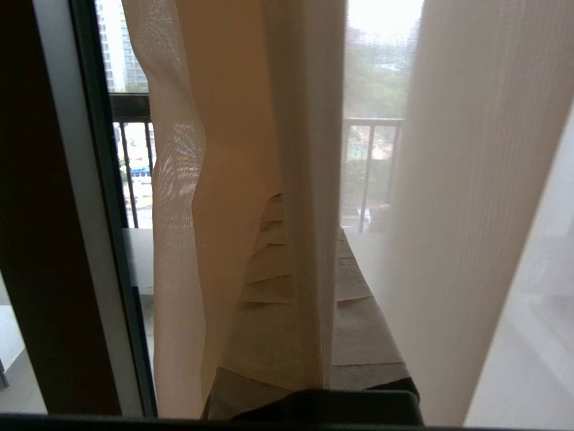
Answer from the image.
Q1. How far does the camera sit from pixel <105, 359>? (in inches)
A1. 15.7 inches

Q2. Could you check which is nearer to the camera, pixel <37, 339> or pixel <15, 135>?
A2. pixel <15, 135>

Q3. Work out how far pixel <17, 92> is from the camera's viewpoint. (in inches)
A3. 11.5 inches

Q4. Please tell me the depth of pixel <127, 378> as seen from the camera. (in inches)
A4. 17.3 inches

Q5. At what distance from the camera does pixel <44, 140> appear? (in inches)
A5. 12.1 inches

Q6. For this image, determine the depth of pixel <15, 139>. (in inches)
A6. 12.0 inches

